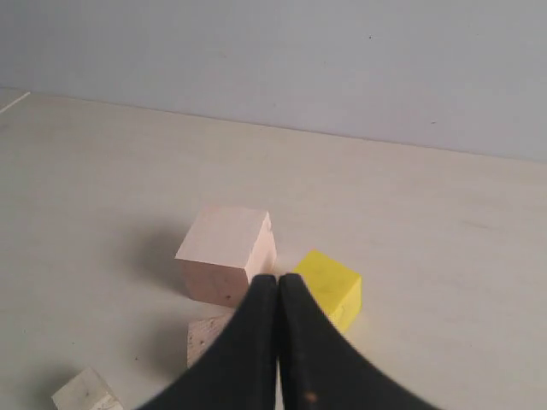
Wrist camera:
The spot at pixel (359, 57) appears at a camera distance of 58.1 cm.
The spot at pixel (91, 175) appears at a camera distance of 68.1 cm.
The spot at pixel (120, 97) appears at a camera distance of 84.4 cm.
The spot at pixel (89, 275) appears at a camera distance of 53.1 cm.
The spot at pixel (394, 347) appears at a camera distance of 41.8 cm.
